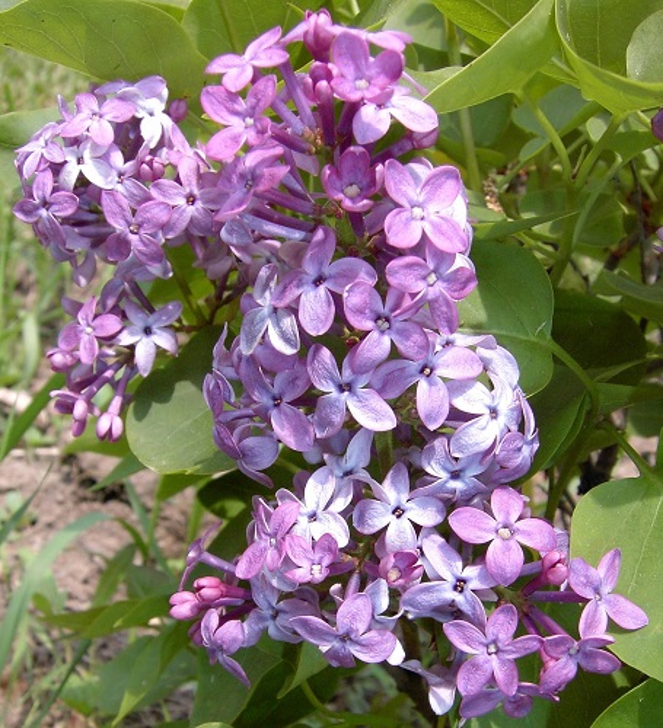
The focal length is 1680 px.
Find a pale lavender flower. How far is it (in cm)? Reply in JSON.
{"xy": [321, 281], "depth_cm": 30.8}
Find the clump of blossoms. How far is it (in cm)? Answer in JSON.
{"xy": [324, 367], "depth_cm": 30.8}
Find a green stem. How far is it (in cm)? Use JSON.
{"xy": [580, 437], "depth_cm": 39.4}
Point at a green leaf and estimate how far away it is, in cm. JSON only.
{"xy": [513, 307], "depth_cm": 35.2}
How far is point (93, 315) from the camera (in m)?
0.366
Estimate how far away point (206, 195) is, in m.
0.334
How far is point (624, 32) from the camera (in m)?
0.359
